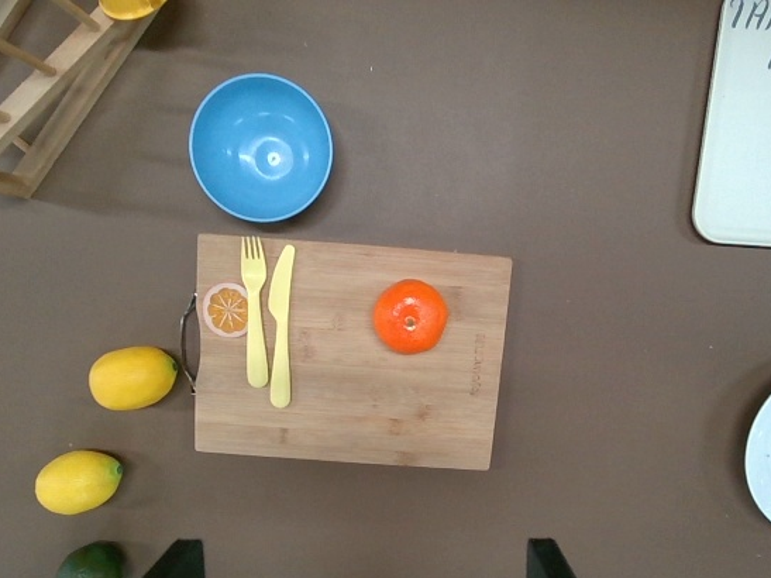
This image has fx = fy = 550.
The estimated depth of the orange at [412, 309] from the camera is 53.1 cm.
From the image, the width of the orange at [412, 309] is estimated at 7.1 cm.
